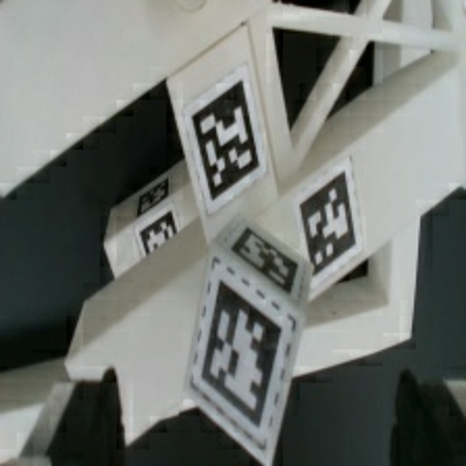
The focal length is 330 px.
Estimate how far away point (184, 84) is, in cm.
11.9
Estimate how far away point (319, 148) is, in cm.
14.4
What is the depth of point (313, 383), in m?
0.275
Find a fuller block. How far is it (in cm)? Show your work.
Pixel: (248, 331)
Edge pixels: (197, 332), (293, 350)
Apparent span = sqrt((293 - 197)^2 + (350 - 332)^2) = 98 px
Actual span ≈ 3.0 cm
Depth = focal length * actual span / apparent span = 330 * 3.0 / 98 = 10.1 cm
